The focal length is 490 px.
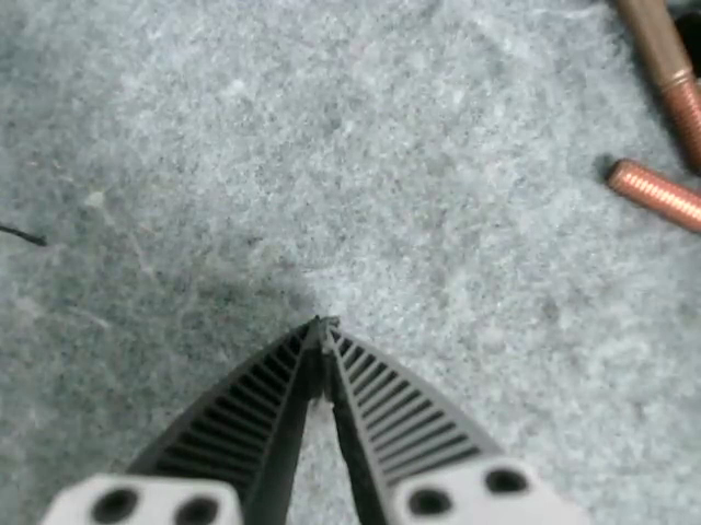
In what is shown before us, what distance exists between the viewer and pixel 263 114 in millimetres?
141

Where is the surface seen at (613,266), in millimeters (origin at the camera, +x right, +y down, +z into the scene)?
(72, 1, 136)

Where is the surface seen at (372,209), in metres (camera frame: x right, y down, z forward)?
(0.006, -0.015, 0.138)

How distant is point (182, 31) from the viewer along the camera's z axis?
143 mm

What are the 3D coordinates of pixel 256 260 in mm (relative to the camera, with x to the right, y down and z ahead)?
(-26, 0, 138)

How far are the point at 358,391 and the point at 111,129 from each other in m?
0.104

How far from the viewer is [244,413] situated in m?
0.096

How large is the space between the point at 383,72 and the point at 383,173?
2.9cm

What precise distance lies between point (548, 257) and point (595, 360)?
30 mm

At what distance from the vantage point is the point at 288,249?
0.454ft

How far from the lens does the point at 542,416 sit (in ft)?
0.440

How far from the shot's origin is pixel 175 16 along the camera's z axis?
14.3cm

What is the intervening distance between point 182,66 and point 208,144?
0.024 meters

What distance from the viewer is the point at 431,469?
0.264 feet

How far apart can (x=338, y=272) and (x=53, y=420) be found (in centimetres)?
8.9

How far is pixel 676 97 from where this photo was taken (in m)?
0.134

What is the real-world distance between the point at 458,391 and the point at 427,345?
1.5 cm

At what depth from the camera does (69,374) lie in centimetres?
13.8
